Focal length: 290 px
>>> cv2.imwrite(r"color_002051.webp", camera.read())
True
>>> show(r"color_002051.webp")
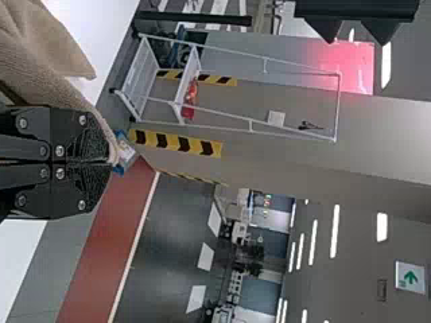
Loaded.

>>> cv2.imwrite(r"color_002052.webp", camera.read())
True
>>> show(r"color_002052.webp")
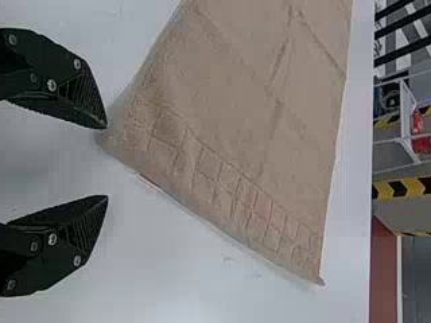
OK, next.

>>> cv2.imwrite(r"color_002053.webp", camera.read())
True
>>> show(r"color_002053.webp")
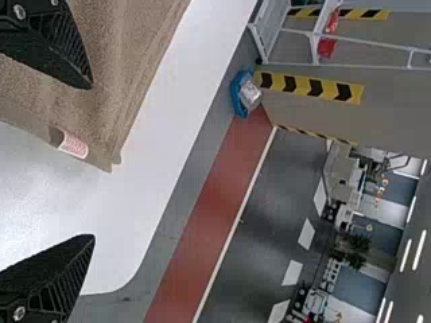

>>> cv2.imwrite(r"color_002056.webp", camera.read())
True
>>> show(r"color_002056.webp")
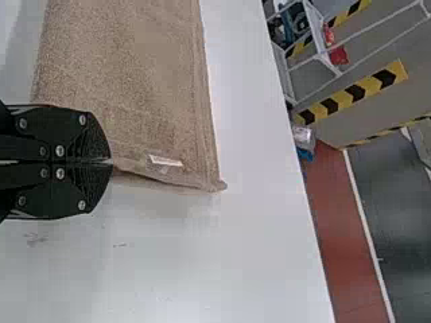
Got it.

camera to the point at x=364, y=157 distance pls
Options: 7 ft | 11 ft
11 ft
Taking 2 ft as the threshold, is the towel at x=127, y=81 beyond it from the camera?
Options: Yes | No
No
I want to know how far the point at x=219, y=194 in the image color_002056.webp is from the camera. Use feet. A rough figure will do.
1 ft.
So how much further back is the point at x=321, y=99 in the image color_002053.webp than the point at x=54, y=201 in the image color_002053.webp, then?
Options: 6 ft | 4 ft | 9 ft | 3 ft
6 ft
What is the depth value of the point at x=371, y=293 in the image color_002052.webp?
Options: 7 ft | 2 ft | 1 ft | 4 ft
7 ft
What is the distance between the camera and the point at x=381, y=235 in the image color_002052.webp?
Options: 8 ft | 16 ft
8 ft
